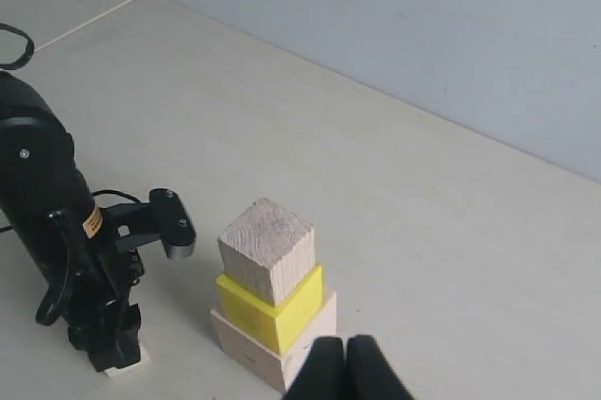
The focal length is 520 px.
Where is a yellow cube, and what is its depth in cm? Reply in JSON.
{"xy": [277, 325], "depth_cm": 39.1}
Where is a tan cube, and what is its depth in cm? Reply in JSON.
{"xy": [268, 253], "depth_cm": 35.7}
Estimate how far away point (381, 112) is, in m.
0.756
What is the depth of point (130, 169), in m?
0.681
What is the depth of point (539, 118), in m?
0.654
